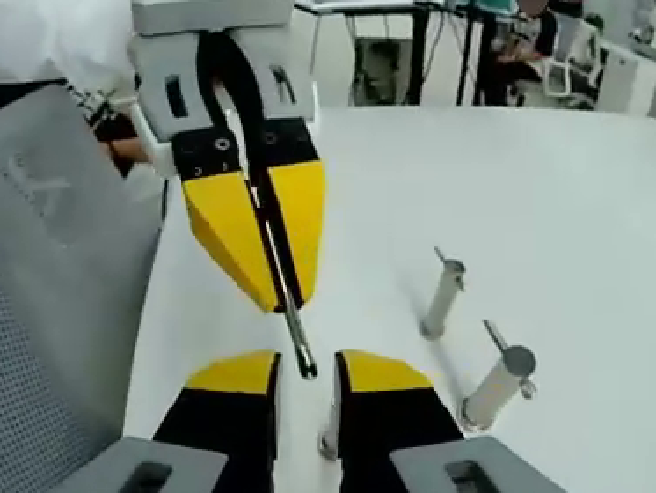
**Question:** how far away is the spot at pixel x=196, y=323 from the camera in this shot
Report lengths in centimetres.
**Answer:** 25.4 cm.

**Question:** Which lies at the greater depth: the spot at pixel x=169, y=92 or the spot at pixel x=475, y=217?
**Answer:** The spot at pixel x=475, y=217.

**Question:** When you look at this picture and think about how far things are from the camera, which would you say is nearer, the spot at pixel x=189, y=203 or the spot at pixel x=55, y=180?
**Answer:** The spot at pixel x=189, y=203.

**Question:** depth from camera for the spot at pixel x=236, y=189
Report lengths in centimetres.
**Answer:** 12.2 cm.

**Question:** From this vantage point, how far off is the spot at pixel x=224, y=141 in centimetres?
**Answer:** 12.8 cm.

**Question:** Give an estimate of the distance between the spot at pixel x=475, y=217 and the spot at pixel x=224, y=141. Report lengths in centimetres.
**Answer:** 30.1 cm.

